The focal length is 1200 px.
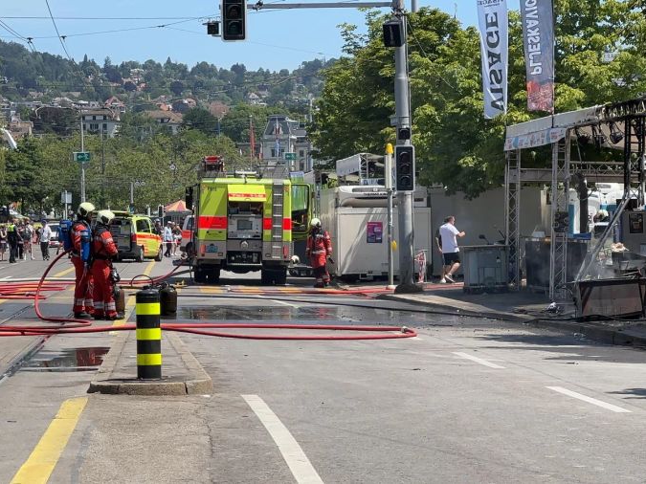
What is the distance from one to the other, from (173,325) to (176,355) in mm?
3706

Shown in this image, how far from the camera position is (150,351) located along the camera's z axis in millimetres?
10605

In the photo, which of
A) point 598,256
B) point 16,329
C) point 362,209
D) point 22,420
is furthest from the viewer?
point 362,209

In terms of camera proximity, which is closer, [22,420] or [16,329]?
[22,420]

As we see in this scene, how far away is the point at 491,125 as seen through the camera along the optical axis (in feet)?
107

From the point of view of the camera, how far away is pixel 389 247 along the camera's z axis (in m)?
28.7

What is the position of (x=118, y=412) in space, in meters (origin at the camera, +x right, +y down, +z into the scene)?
(-1.59, 1.33, 9.28)

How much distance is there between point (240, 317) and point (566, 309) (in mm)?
5615

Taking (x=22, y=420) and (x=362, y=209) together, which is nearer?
(x=22, y=420)

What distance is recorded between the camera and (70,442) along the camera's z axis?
26.2 ft

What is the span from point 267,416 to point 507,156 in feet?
53.5

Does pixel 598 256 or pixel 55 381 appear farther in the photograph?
pixel 598 256

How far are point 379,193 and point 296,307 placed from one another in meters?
11.1

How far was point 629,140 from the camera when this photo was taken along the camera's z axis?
20952mm

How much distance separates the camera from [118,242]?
48108 millimetres

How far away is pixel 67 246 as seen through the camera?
18400 millimetres

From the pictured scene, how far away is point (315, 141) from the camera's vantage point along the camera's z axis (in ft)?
203

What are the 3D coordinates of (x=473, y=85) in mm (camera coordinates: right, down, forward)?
(4209, -4384, 33625)

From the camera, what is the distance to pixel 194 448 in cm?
787

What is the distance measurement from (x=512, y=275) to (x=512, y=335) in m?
8.62

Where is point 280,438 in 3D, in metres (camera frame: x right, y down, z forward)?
(-0.29, 1.36, 8.25)

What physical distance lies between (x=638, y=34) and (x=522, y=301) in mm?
6531

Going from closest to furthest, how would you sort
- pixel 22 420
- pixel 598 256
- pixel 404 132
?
pixel 22 420, pixel 598 256, pixel 404 132
